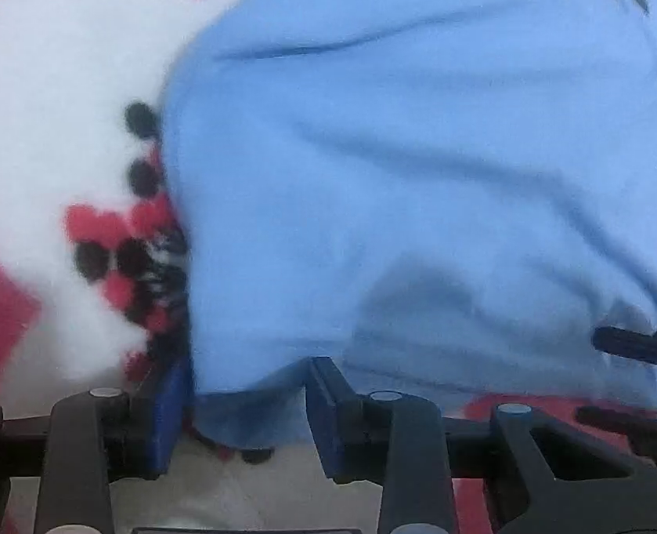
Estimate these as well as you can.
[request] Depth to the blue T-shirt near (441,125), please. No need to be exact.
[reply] ~22 cm
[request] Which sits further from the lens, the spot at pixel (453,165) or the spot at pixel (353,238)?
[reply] the spot at pixel (453,165)
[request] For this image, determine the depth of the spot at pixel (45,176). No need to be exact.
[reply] ~14 cm
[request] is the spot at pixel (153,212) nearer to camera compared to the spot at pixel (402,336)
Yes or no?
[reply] yes
